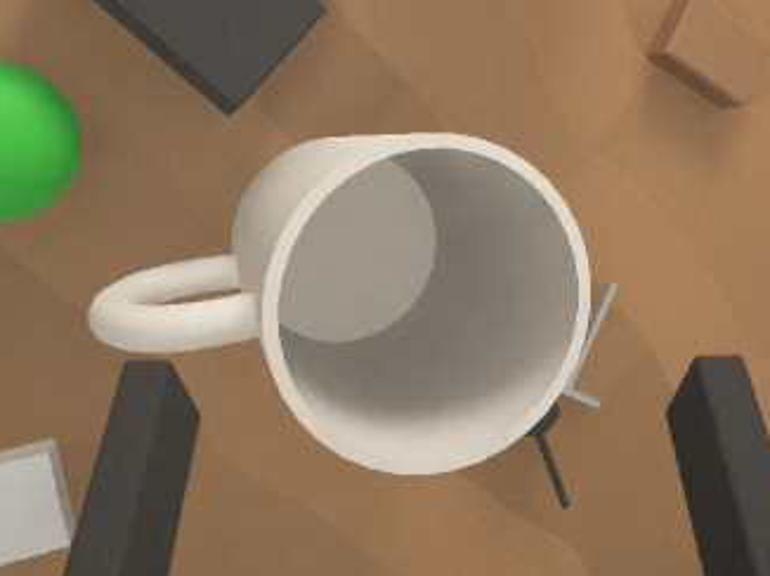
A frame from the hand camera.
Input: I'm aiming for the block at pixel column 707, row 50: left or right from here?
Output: right
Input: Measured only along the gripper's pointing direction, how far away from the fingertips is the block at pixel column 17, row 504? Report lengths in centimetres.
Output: 1.7 cm
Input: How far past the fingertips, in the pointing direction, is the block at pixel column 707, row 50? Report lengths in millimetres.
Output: 162 mm
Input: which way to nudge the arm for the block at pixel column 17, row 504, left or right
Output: left
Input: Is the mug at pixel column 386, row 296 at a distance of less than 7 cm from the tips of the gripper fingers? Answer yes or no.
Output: no
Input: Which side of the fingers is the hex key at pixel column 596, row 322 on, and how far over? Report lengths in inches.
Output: right by 2.6 in
